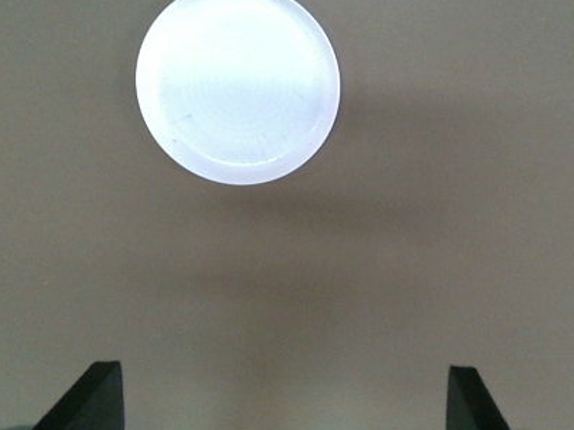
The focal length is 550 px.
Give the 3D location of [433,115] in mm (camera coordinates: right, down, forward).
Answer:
(141, -96, 518)

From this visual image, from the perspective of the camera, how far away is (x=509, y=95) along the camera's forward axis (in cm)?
50.7

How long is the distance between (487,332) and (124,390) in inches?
16.22

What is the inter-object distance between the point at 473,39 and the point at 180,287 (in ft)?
1.26

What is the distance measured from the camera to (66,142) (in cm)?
54.3

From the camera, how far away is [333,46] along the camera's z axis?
0.50 m

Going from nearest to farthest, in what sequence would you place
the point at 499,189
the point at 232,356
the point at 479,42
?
the point at 479,42 → the point at 499,189 → the point at 232,356

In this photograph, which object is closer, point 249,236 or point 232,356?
point 249,236

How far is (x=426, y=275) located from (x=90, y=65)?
39.1 cm

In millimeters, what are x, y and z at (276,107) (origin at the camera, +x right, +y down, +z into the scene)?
(-10, -101, 518)

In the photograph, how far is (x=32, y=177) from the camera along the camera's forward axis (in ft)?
1.83

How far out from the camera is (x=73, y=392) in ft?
0.45

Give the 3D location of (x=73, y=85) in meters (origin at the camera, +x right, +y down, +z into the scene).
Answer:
(-0.199, -0.122, 0.522)

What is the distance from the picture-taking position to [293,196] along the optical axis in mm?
554

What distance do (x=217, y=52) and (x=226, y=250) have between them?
0.20m

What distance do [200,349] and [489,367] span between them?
32.4 cm

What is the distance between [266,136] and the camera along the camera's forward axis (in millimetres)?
529

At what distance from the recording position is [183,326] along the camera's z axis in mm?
615

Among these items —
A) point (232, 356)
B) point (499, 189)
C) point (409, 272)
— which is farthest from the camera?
point (232, 356)

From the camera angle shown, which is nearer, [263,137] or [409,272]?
[263,137]

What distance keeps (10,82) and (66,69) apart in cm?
5.4

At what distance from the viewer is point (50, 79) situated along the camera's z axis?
1.708ft

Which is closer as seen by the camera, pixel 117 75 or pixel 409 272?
pixel 117 75
